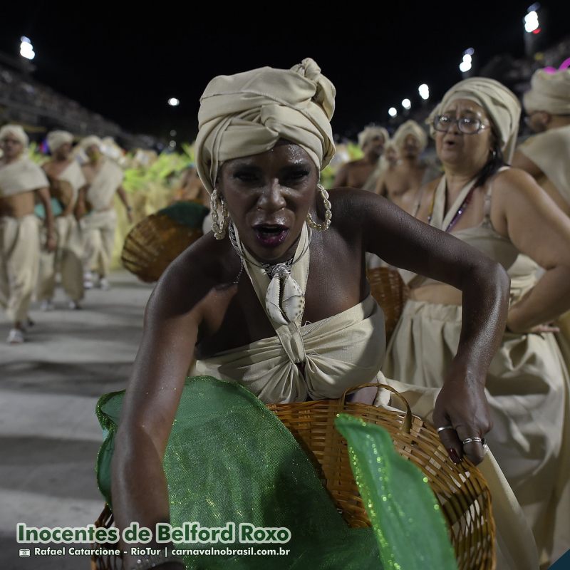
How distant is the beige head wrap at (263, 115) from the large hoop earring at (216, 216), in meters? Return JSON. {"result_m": 0.19}
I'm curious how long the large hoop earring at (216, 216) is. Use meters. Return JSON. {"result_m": 0.09}
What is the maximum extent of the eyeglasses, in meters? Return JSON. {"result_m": 0.13}
